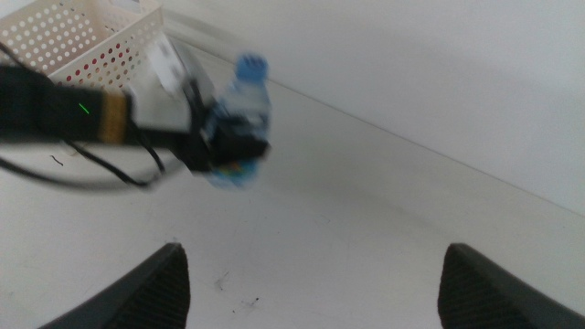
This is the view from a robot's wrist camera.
What is the depth value of the spot at x=44, y=280? Use a full sentence.
From where the picture was taken, the spot at x=44, y=280 is about 50.6 cm away.

Give me the range from the camera to the bottle at pixel x=239, y=113. Use a full sentence.
The distance between the lens and the bottle at pixel x=239, y=113 is 41.4 cm.

camera to the spot at x=231, y=300 longer than camera to the spot at x=43, y=24?
No.

Please report the distance between the lens and the dustbin at pixel x=74, y=37. Use a full sentence.
Seen from the camera, the dustbin at pixel x=74, y=37 lies at a depth of 73.3 cm.

Tell me the distance between the dustbin at pixel x=74, y=37 and the bottle at pixel x=239, y=113. Reply in plain English.
Straight-line distance, the dustbin at pixel x=74, y=37 to the bottle at pixel x=239, y=113: 49.0 cm.

Depth to the spot at x=464, y=117, please. Use a full sentence.
From the viewpoint of this photo, the spot at x=464, y=117 is 61.0 cm away.

What is the depth value of the spot at x=249, y=108? Use a full sentence.
From the look of it, the spot at x=249, y=108 is 42.4 cm from the camera.

